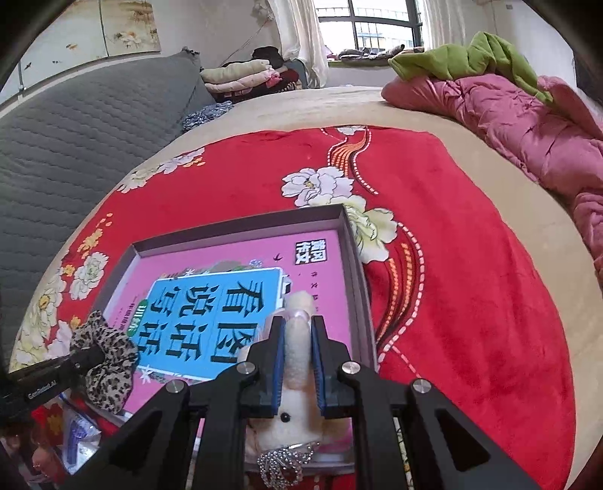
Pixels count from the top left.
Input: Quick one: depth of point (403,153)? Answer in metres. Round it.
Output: Depth: 0.35 metres.
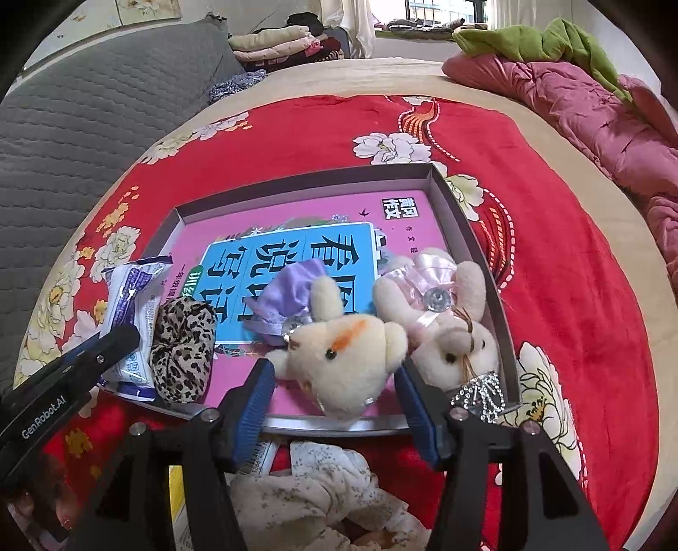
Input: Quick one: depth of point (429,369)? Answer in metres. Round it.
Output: Depth: 0.11 metres.
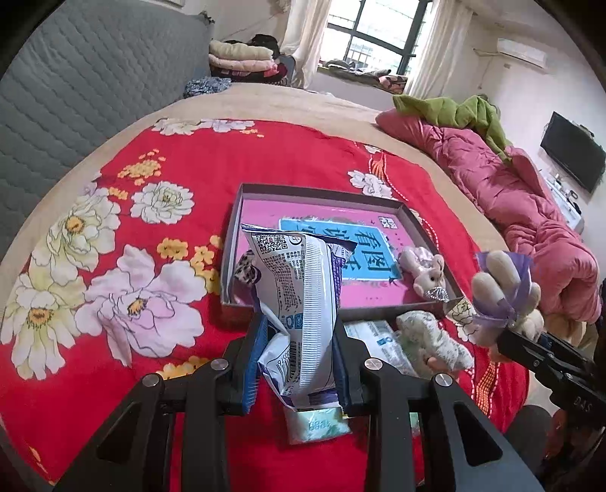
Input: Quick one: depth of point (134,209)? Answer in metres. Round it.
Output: Depth: 0.28 metres.
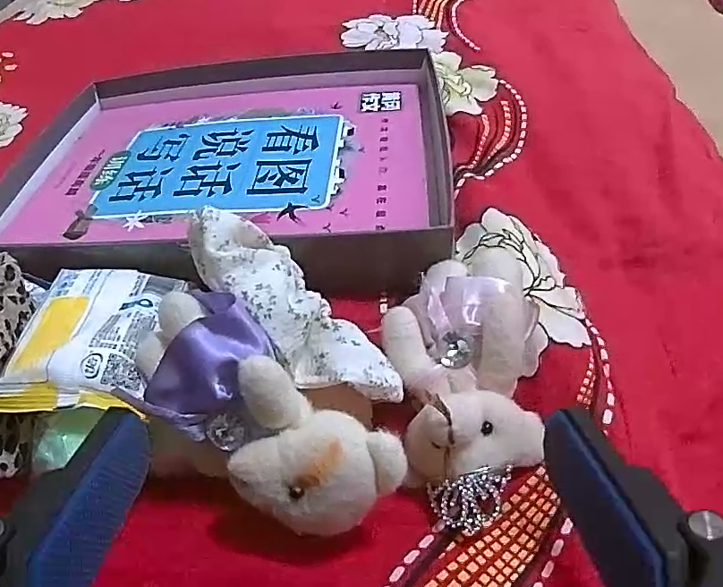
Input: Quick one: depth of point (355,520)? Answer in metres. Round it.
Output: Depth: 0.18 metres.
